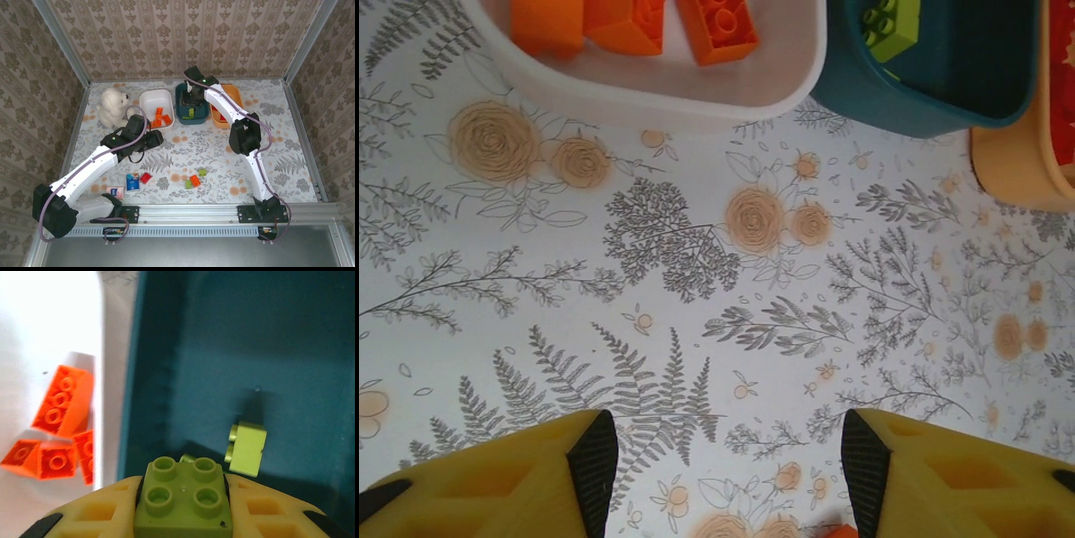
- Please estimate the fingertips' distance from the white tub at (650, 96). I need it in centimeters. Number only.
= 13.7
